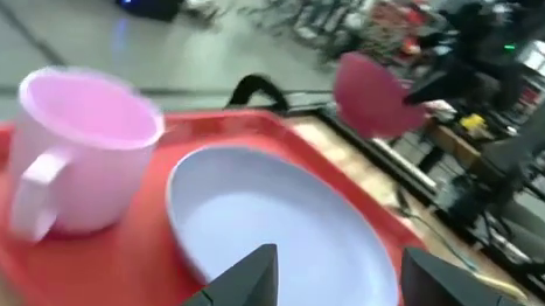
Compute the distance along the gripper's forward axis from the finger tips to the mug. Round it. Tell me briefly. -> Approximately 13 cm.
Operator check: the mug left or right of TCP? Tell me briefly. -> Left for the mug.
